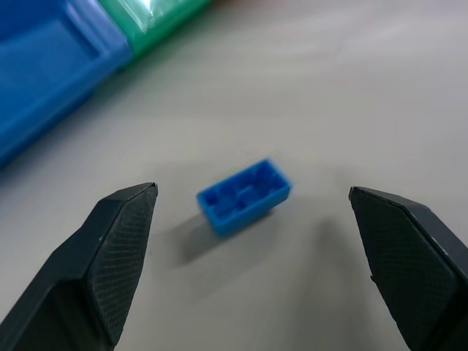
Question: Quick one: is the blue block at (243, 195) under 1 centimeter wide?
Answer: No.

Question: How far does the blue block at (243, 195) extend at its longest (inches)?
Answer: That's around 1.3 inches.

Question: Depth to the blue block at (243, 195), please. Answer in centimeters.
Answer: I'd estimate 11.2 centimeters.

